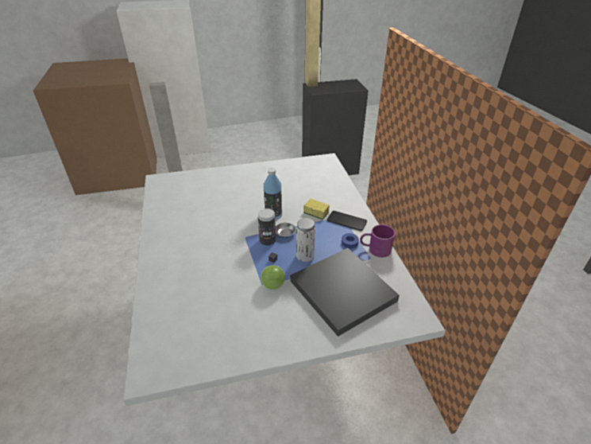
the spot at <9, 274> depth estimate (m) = 2.4
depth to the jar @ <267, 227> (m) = 1.4
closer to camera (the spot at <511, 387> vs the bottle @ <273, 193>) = bottle @ <273, 193>
